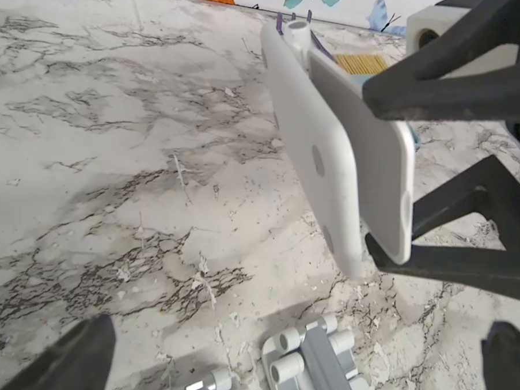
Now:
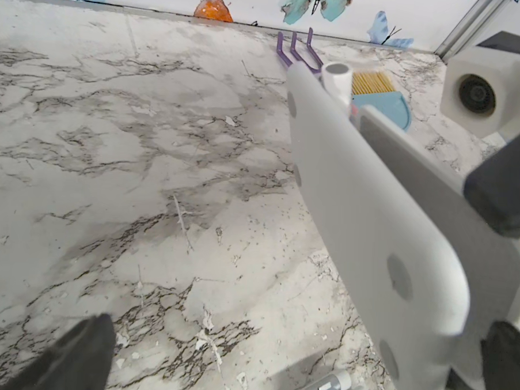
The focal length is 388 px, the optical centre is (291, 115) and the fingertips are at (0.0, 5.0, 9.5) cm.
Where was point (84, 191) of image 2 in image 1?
[90, 145]
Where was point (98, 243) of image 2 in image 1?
[102, 191]
